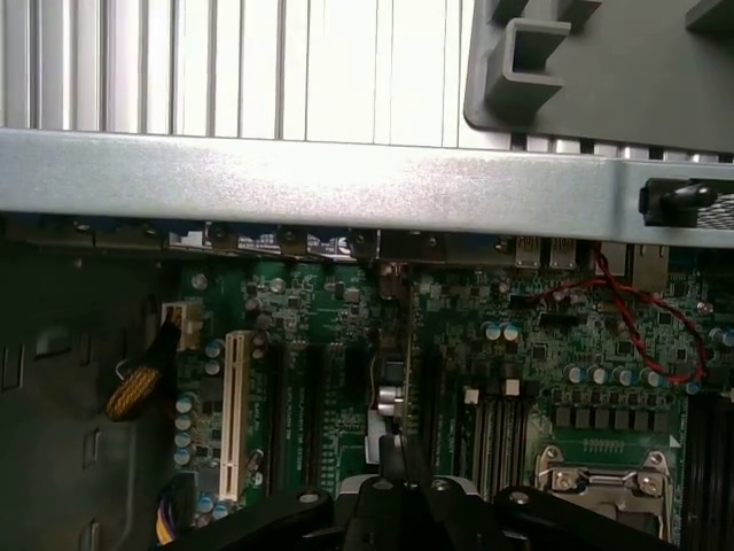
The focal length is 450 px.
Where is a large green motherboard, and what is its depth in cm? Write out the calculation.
Location: (525, 390)
Endpoints: (179, 390), (686, 407)
Size in pixels = √((686 - 179)² + (407 - 390)²) = 507 px
True size ≈ 27.3 cm
Depth = focal length · true size / size in pixels = 450 · 27.3 / 507 = 24.2 cm
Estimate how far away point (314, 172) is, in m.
0.089
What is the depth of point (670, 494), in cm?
23.8
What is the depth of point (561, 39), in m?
0.218
